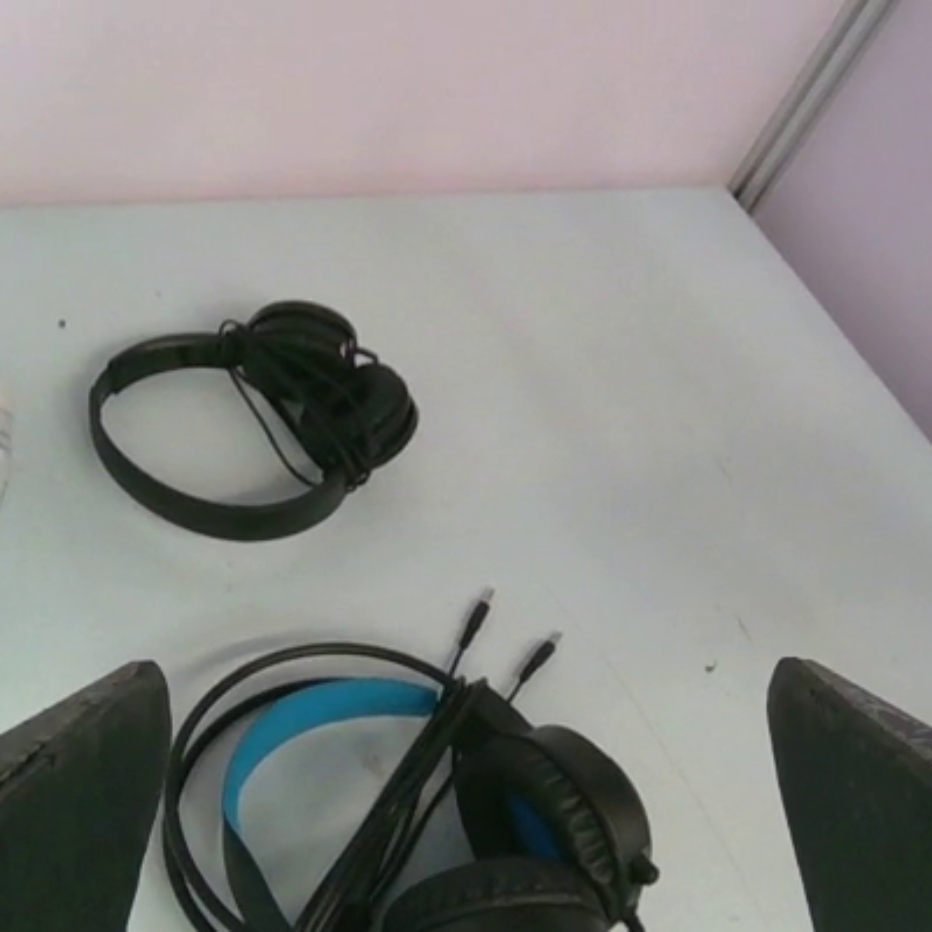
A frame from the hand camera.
Is the 40 centimeters opening of the gripper wide enough for the slim black headphones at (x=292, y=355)?
A: No
B: Yes
B
Seen from the wrist camera, is moving the earcup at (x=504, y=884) toward the slim black headphones a move to the right or to the left?
A: right
B: left
B
can you tell me if the earcup is down or up from the slim black headphones in the picture?
A: up
B: down
B
